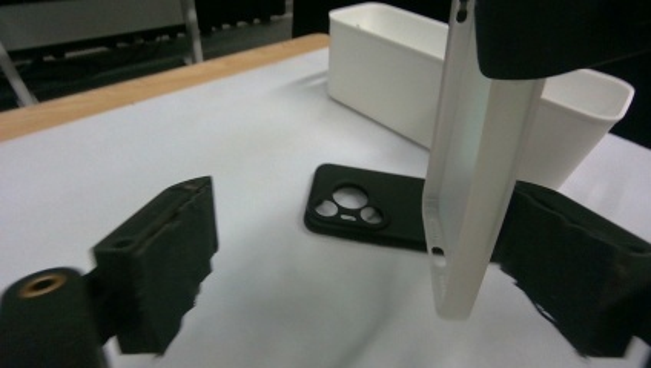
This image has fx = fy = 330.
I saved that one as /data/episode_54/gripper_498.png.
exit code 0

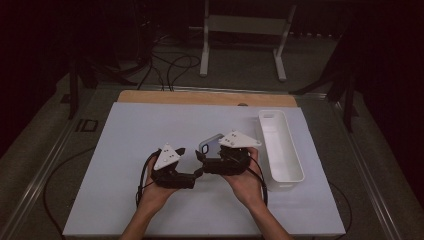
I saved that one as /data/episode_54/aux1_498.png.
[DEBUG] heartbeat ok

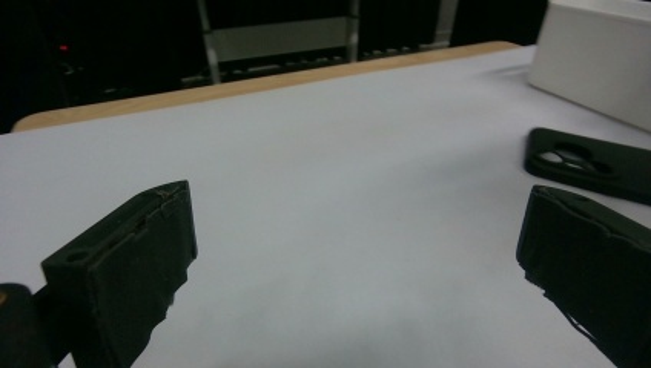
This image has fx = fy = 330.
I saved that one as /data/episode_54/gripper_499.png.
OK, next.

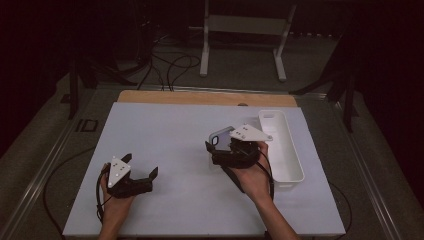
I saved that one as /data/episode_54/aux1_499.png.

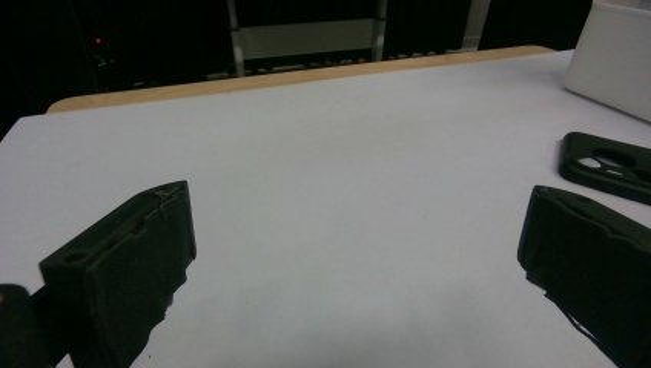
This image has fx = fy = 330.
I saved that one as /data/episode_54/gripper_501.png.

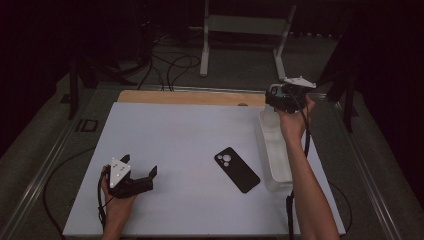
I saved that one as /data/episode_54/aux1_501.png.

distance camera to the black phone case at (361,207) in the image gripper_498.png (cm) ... 26.3
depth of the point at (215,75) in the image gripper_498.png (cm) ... 47.5
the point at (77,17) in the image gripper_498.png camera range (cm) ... 135.7
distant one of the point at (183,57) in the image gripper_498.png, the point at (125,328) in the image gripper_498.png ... point at (183,57) in the image gripper_498.png
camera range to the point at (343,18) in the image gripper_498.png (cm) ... 36.0
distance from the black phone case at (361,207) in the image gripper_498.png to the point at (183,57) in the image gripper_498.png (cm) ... 202.1
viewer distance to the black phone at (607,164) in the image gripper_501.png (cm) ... 25.7
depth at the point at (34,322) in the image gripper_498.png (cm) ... 5.1
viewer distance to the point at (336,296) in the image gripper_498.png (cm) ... 21.7
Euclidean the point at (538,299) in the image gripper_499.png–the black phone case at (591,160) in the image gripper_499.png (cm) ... 15.9
